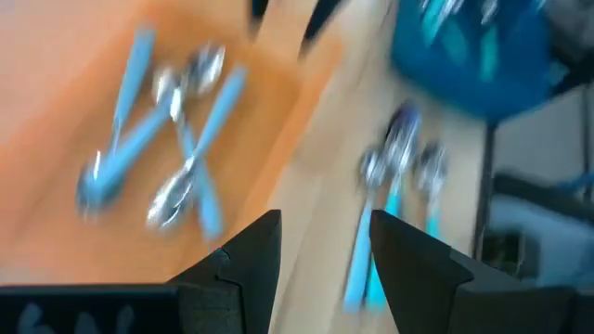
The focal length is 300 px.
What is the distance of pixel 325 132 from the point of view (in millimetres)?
303

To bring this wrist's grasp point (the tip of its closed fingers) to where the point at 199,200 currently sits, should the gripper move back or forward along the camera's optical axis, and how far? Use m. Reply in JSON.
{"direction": "forward", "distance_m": 0.128}

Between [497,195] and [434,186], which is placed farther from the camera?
[497,195]

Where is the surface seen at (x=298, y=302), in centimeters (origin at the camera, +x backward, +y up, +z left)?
(-24.5, -10.9, 0.1)

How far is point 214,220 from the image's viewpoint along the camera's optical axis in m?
0.23

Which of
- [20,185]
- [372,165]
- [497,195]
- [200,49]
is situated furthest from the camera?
[497,195]

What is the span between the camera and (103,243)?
21.0cm

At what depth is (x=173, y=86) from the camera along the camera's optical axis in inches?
9.95

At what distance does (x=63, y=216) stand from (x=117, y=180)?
4.2 cm

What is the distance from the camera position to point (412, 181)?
325mm

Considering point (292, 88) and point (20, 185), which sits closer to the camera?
point (20, 185)

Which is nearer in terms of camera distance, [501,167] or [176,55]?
[176,55]

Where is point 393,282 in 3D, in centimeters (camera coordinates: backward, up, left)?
(-8.6, -3.2, -2.7)

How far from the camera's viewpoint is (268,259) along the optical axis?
8.1 cm

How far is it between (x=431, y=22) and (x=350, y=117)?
0.631 feet

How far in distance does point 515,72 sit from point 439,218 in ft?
0.78

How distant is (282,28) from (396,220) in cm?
28.8

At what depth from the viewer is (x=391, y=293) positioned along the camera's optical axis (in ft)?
0.29

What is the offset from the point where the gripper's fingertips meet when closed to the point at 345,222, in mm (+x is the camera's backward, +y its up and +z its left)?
(-172, -30, -33)

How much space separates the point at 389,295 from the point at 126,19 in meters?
0.30

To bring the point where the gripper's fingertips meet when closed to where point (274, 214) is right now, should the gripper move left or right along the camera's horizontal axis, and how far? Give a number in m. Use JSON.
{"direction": "left", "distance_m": 0.019}

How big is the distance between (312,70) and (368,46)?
0.302 ft

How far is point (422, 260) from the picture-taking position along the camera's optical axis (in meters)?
0.07

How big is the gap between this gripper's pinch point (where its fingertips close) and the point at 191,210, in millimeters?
159

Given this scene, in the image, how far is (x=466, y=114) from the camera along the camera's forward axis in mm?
390

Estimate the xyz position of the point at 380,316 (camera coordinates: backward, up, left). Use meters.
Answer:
(-0.267, -0.131, -0.073)

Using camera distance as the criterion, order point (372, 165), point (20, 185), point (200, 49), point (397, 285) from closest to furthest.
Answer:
point (397, 285), point (20, 185), point (200, 49), point (372, 165)
